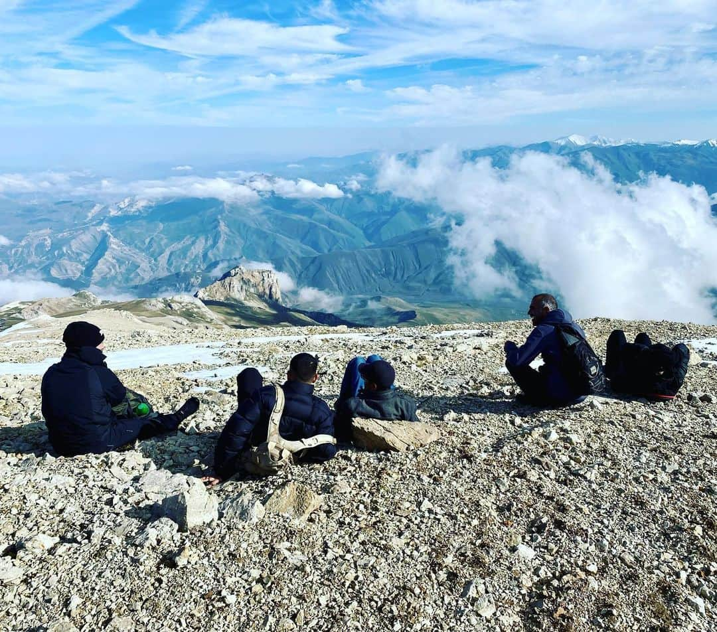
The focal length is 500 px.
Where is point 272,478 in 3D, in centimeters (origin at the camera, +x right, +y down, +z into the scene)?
(-122, 231, 712)

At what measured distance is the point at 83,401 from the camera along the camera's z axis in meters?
7.71

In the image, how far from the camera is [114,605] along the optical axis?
15.4 ft

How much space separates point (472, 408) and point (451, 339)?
30.5 ft

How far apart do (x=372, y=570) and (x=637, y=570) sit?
105 inches

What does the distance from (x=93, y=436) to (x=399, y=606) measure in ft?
18.5

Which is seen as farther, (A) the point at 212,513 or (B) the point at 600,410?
(B) the point at 600,410

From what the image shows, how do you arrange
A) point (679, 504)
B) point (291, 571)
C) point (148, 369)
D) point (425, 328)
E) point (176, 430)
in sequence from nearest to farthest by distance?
1. point (291, 571)
2. point (679, 504)
3. point (176, 430)
4. point (148, 369)
5. point (425, 328)

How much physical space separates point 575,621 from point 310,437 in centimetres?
413

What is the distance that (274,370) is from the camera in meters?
15.4

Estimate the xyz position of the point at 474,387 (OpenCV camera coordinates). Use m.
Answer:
(2.75, 1.69, 11.88)

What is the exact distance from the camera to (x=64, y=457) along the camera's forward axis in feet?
25.8

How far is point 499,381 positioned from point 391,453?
18.8 feet

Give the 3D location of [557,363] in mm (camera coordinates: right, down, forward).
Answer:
(3692, 878, 9273)

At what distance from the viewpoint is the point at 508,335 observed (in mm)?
19578

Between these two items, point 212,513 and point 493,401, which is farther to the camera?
point 493,401

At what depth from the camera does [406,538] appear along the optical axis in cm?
557

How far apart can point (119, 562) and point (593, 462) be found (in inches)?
247

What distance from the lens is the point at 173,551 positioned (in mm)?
5383

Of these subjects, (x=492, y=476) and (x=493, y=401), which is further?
(x=493, y=401)

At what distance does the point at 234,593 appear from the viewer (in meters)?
4.77

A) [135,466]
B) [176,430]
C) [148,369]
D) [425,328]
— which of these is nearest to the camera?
[135,466]

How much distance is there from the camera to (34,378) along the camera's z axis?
49.4ft
